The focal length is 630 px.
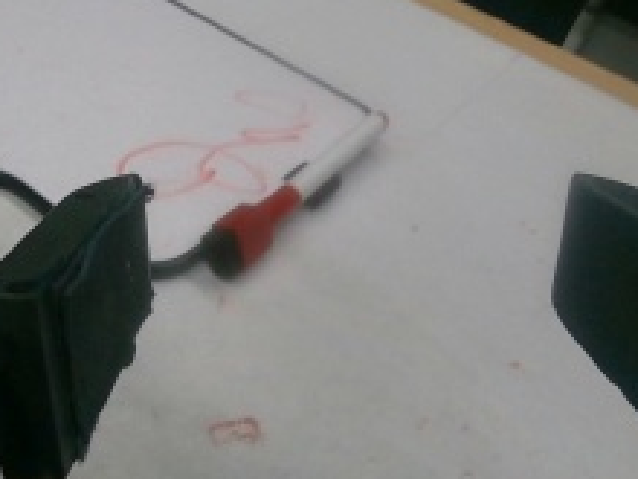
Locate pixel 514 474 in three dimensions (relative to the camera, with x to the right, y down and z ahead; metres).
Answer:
(0.057, 0.068, 0.190)

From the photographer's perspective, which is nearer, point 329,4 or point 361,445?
point 361,445

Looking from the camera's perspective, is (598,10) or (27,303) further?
(598,10)

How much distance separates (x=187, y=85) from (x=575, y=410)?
0.691ft

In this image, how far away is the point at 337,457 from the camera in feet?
0.590

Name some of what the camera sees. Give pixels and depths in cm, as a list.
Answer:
- marker (294, 198): 24.2 cm

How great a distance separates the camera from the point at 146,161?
0.806 ft

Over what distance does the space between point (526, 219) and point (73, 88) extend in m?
0.209

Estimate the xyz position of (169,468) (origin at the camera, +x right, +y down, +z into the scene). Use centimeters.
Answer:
(-3.9, 5.9, 16.6)

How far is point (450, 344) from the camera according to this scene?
0.221m

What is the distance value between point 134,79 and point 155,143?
0.050 meters

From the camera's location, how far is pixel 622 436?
21.0 cm

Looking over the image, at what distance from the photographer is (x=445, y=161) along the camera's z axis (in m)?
0.306

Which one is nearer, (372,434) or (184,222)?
(372,434)

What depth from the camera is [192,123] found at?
272 millimetres

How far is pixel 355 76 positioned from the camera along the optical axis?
0.347 m

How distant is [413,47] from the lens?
39.3 centimetres

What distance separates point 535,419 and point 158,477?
118 millimetres
